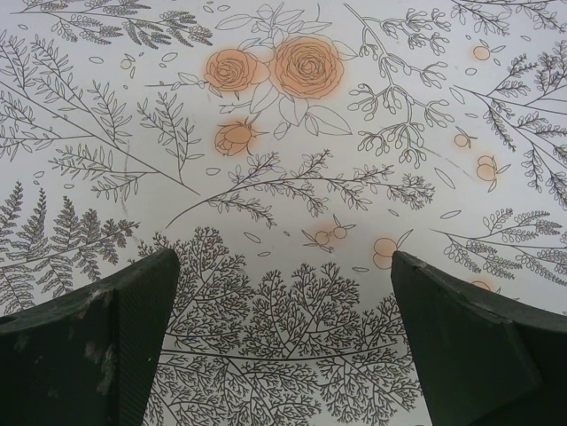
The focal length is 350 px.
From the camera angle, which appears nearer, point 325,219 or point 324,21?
point 325,219

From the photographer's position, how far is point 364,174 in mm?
174

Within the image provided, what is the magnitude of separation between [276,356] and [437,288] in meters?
0.082

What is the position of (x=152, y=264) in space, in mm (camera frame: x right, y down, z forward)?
(-45, 18, 121)

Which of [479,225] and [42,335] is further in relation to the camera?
[479,225]

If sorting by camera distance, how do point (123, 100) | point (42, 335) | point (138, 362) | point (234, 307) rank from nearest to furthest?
point (42, 335) < point (138, 362) < point (234, 307) < point (123, 100)

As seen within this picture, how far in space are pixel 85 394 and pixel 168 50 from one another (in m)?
0.172

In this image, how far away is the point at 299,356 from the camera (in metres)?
0.155

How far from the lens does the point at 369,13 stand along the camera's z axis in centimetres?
19.5

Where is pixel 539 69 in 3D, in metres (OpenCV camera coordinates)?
(0.142, -0.079, 0.188)

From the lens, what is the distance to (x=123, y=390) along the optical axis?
98 mm

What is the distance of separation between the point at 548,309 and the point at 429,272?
0.299ft

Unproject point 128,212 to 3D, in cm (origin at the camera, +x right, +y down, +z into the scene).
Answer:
(-7.4, -0.1, 16.9)

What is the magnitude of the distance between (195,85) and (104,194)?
7.3cm

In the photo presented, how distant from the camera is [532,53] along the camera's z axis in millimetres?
190

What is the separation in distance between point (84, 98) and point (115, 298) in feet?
0.445

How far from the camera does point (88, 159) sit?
175 millimetres

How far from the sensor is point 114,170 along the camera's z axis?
0.174 m

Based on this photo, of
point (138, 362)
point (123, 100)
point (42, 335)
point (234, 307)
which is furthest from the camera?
point (123, 100)

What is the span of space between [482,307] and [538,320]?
0.044ft

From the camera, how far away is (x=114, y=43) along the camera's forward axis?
0.624 feet

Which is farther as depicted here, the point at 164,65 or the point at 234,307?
the point at 164,65

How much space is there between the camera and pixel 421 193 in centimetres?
17.2
